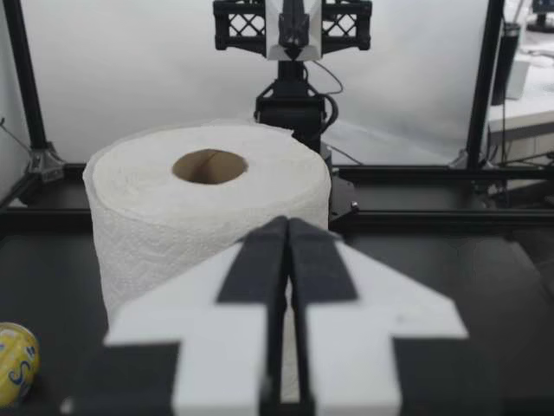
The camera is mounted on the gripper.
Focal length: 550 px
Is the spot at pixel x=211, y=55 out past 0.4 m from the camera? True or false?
True.
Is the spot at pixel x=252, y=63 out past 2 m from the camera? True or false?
False.
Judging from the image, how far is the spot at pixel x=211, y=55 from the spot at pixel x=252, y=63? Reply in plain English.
Just about 0.061 m.
